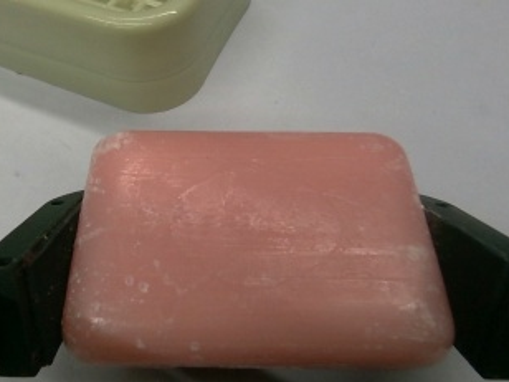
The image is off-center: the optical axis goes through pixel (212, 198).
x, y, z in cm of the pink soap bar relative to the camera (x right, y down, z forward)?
[0.8, 1.1, 6.4]
